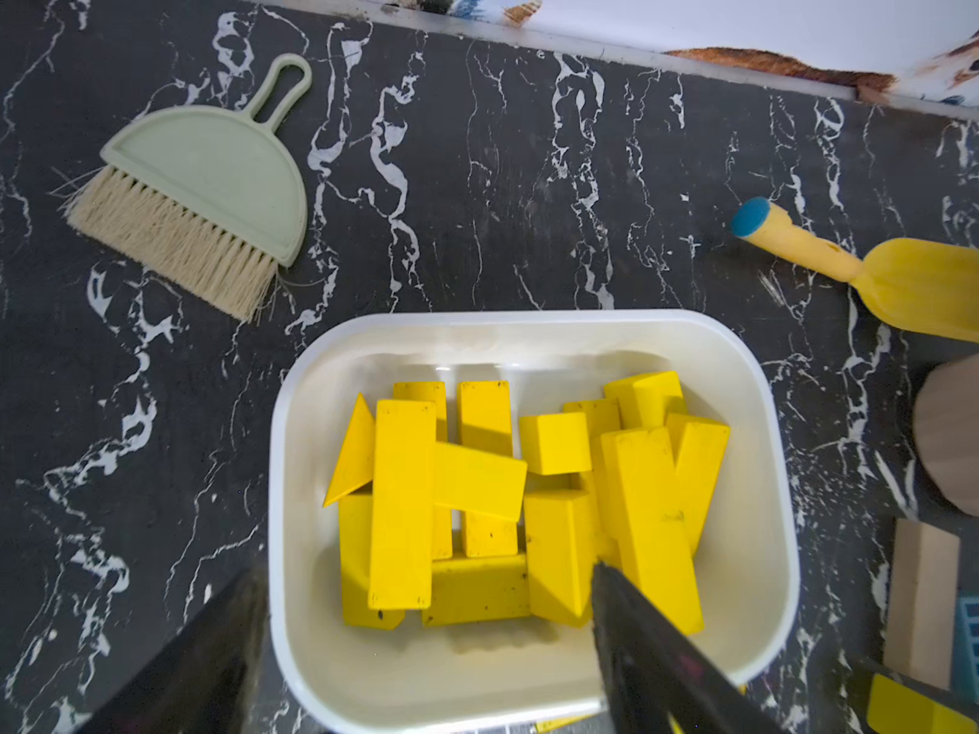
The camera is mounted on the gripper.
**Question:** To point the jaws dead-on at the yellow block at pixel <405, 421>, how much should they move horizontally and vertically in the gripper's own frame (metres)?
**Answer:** left 0.013 metres, down 0.028 metres

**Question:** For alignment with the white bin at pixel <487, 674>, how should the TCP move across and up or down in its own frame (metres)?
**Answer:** right 0.026 metres, down 0.124 metres

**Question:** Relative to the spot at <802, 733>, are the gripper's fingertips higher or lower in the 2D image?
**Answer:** higher

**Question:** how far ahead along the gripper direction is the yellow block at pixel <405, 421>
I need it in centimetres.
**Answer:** 10.3 centimetres

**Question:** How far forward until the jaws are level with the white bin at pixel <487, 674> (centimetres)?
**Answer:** 4.8 centimetres

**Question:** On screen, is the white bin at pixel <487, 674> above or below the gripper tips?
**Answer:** below

